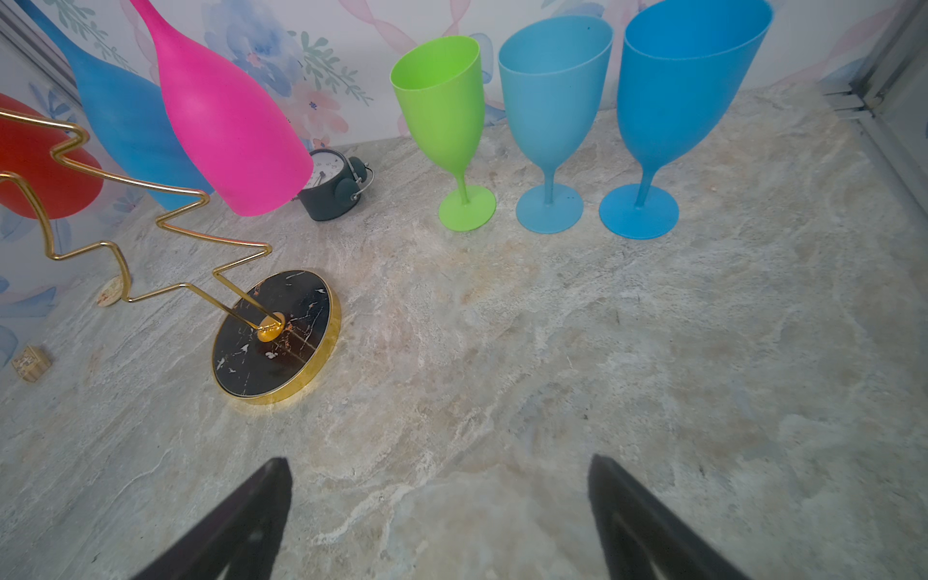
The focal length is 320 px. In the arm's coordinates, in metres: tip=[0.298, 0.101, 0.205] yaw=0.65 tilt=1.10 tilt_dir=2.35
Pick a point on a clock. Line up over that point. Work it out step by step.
Clock: pixel (334, 194)
Going straight down, the gripper lands at: (498, 512)
Offset right in the picture ≈ -0.180 m
Offset up in the picture ≈ 0.348 m
Picture right, in the arm's axes = (cos(yaw), sin(yaw)) = (cos(0.65), sin(0.65)) = (0.796, 0.605)
Picture up, in the arm's axes = (-sin(yaw), cos(yaw)) = (-0.605, 0.796)
Move = offset right * picture right + offset up * picture up = -0.180 * (0.796, 0.605) + 0.348 * (-0.605, 0.796) = (-0.354, 0.168) m
Target = tip + move = (0.298, 0.101) + (-0.354, 0.168) = (-0.056, 0.269) m
Length of the move = sqrt((-0.354)^2 + 0.168^2) = 0.392 m
Already lined up (within 0.02 m)? 0.392 >= 0.02, so no
